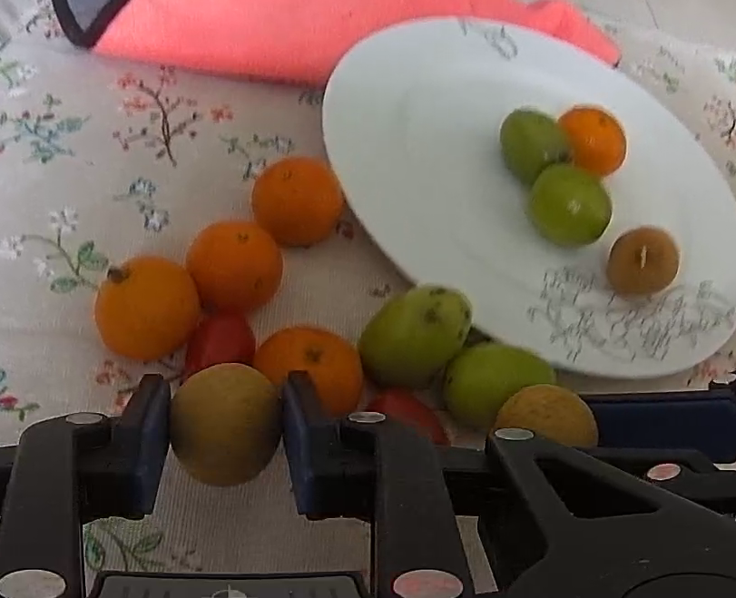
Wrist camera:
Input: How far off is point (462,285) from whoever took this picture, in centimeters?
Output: 23.0 centimeters.
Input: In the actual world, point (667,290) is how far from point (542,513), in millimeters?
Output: 209 millimeters.
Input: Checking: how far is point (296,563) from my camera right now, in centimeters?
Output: 17.6 centimeters.
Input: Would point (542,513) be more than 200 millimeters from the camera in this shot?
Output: No.
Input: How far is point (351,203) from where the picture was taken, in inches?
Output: 9.2 inches.
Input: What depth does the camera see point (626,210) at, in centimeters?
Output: 29.0 centimeters.
